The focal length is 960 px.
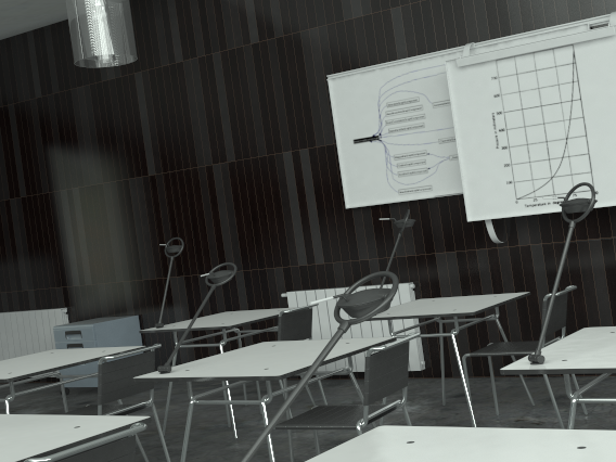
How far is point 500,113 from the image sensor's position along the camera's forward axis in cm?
619

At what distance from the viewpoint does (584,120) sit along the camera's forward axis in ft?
19.4

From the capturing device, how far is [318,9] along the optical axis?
23.4 feet

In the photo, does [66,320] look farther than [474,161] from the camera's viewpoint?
Yes

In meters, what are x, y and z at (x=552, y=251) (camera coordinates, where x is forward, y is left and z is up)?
(6.30, -1.59, -0.13)

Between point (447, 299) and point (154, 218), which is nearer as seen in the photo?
point (447, 299)

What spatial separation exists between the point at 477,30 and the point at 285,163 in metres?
1.79

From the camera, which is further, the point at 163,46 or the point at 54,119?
the point at 54,119

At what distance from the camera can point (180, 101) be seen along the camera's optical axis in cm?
788

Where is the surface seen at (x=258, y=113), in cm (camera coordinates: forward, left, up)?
(747, 38, 92)

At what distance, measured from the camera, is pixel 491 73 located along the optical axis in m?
6.21

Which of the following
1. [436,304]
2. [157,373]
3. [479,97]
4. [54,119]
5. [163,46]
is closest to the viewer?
[157,373]

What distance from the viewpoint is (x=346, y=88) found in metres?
7.00

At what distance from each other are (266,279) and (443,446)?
551 centimetres

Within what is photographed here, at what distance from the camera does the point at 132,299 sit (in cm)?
832

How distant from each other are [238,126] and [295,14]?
986 millimetres

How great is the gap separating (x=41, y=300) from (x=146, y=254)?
141 centimetres

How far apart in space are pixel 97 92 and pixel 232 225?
184 centimetres

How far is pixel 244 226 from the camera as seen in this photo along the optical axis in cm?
762

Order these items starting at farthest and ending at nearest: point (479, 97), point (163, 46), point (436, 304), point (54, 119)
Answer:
point (54, 119)
point (163, 46)
point (479, 97)
point (436, 304)

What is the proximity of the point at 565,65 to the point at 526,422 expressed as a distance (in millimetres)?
2239

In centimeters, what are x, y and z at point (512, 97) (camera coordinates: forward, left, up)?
(615, -130, 85)

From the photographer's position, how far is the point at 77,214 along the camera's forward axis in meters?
8.60
